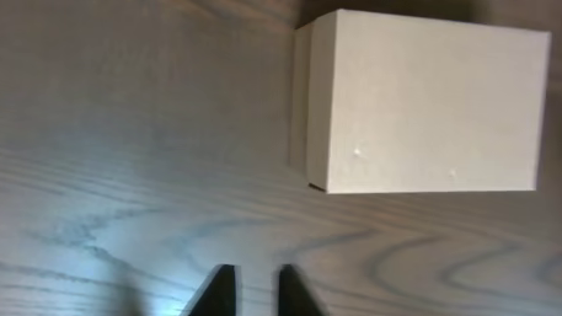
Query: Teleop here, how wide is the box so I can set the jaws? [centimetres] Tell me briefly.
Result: Something like 13.3 centimeters.
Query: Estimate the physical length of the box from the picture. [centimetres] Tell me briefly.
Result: 21.2 centimeters end to end.
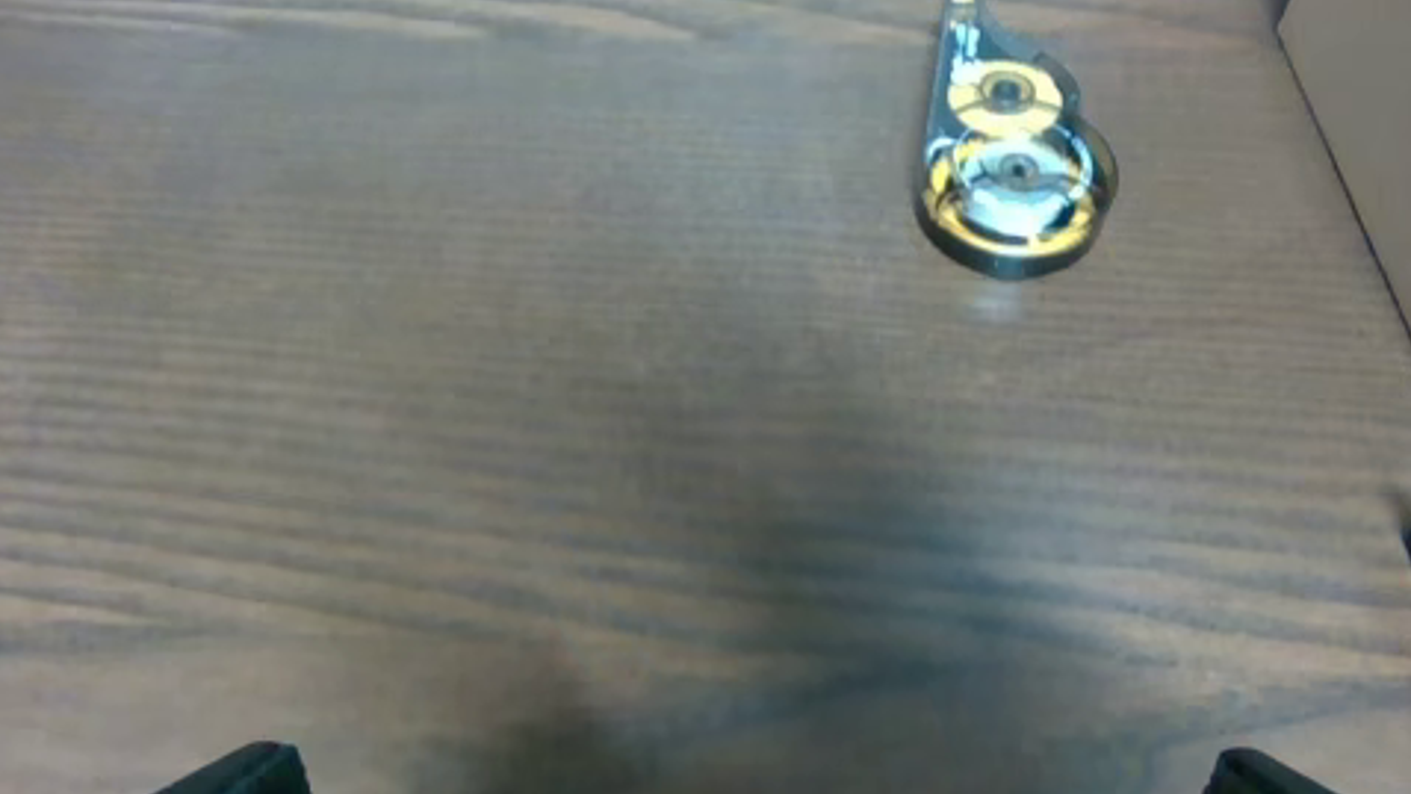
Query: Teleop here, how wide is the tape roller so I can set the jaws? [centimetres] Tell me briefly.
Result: Something like 4.4 centimeters.
